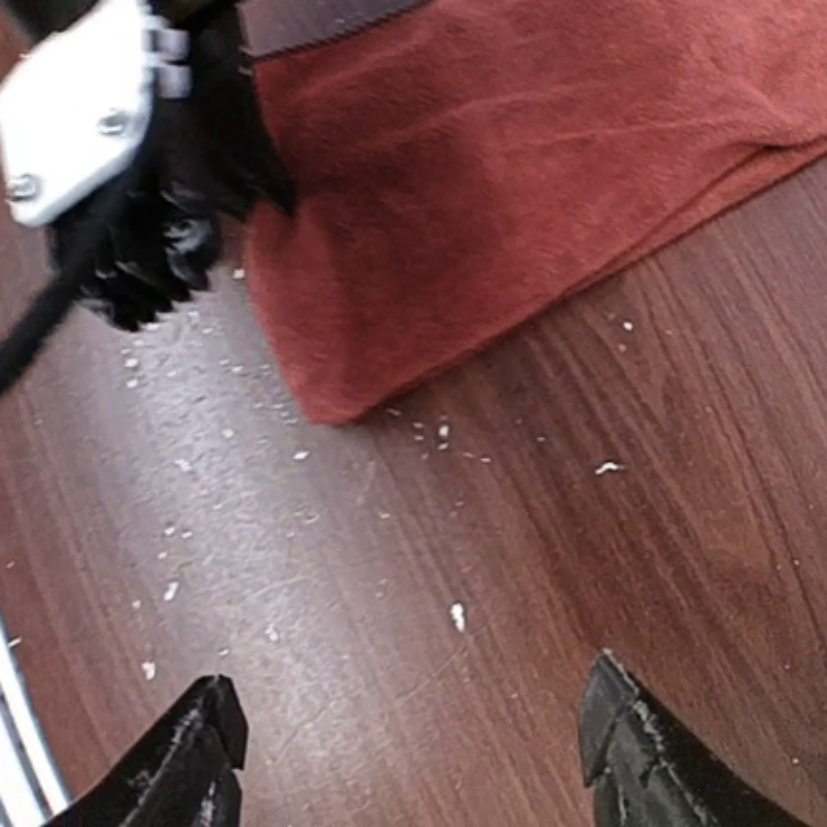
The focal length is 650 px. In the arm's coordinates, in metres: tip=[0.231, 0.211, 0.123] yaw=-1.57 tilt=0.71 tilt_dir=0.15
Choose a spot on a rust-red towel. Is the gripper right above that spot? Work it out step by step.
Rust-red towel: at (515, 137)
Where the gripper would land: (458, 626)
Offset right in the image ≈ 0.028 m
Offset up in the image ≈ 0.171 m
Image right, in the arm's axes = (cos(yaw), sin(yaw)) = (cos(-1.57), sin(-1.57)) = (0.001, -1.000)
Image up, in the arm's axes = (-sin(yaw), cos(yaw)) = (1.000, 0.001)
Move = offset right × image right + offset up × image up = 0.028 × (0.001, -1.000) + 0.171 × (1.000, 0.001) = (0.171, -0.028) m
New position = tip + move = (0.231, 0.211) + (0.171, -0.028) = (0.402, 0.183) m
Distance to move = √(0.171² + (-0.028)²) = 0.173 m
Lined up (within 0.02 m)? 0.173 ≥ 0.02, so no
